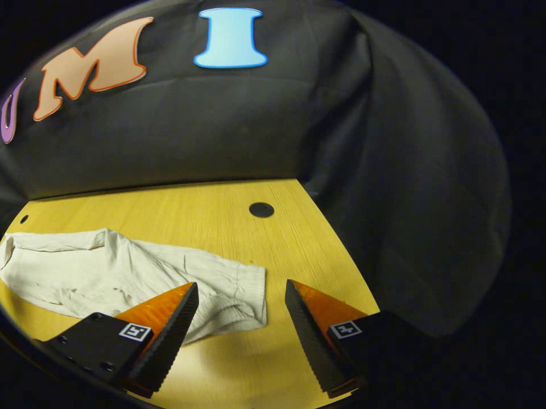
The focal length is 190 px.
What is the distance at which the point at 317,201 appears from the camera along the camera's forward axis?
57.5cm

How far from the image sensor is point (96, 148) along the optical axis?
0.270m

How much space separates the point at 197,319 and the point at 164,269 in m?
0.098

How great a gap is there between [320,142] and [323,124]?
2.40 inches

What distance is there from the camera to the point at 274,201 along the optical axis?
0.418 m

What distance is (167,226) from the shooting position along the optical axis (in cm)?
31.1

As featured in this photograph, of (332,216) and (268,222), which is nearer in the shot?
(268,222)

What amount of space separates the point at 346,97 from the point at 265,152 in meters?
0.301

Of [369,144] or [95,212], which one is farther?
[369,144]

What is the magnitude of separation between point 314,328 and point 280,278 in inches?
7.09

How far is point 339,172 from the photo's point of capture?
1.725ft

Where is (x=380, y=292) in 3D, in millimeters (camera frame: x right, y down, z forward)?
(360, 305, 444)

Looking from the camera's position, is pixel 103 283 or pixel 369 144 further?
pixel 369 144

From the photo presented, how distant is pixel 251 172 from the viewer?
463 millimetres

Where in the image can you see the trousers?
(116, 272)

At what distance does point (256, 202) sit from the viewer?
0.408 meters

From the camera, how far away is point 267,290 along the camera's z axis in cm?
22.8

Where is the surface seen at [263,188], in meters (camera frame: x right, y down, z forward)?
(-0.023, -0.045, 0.461)
